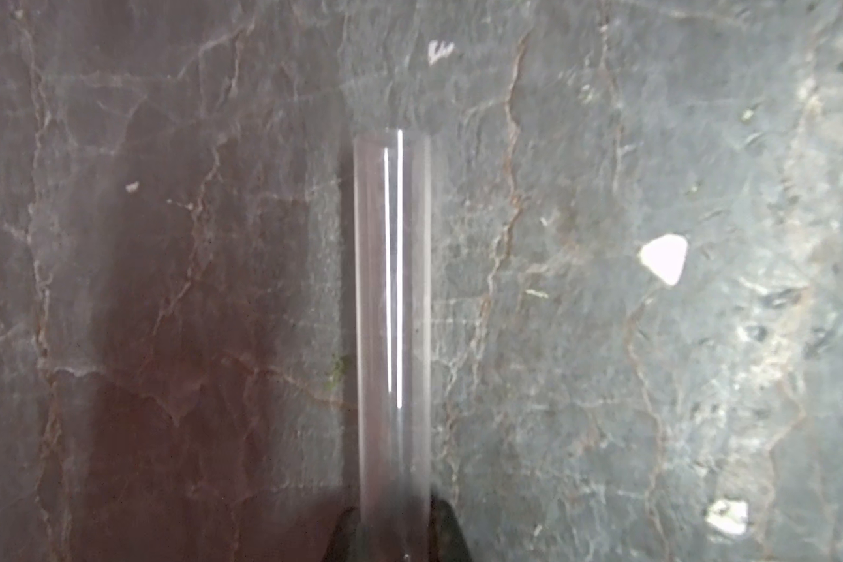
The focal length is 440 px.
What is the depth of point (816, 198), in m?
0.080
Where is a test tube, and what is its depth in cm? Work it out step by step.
Position in the image: (402, 339)
Endpoints: (358, 401), (429, 401)
Apparent span = 429 - 358 = 71 px
True span ~ 1.6 cm
Depth = focal length * true span / apparent span = 440 * 1.6 / 71 = 9.9 cm
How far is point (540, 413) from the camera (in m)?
0.092
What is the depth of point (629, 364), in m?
0.088
